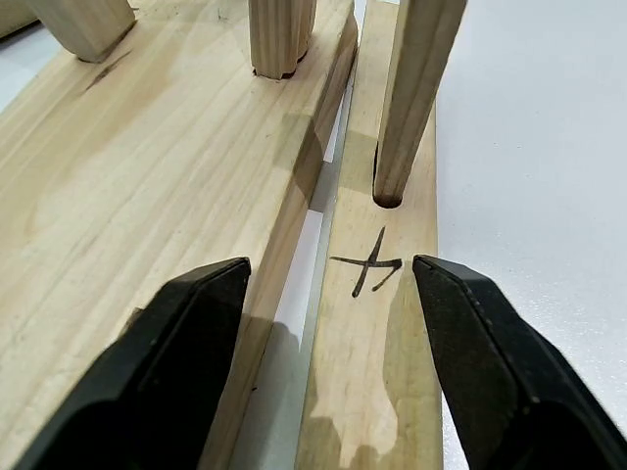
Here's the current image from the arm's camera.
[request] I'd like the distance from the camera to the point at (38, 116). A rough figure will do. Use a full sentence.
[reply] The camera sees the point at (38, 116) at a depth of 145 mm.
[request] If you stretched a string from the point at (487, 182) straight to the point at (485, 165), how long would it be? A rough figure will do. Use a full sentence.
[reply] As the crow flies, the point at (487, 182) to the point at (485, 165) is 11 mm.
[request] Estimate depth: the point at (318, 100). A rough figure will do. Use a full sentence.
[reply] The point at (318, 100) has a depth from the camera of 150 mm.
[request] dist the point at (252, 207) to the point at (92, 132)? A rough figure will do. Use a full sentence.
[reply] In the real scene, the point at (252, 207) and the point at (92, 132) are separated by 90 mm, point to point.
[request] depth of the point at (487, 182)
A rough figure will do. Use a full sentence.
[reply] The depth at the point at (487, 182) is 149 mm.
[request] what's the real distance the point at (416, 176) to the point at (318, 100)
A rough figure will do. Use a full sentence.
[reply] A string stretched from the point at (416, 176) to the point at (318, 100) would measure 67 mm.
